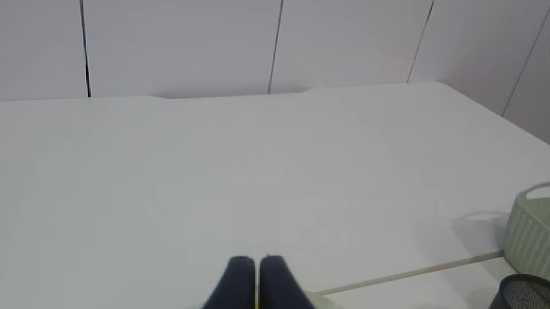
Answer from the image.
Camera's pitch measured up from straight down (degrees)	60
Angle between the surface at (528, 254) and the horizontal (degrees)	80
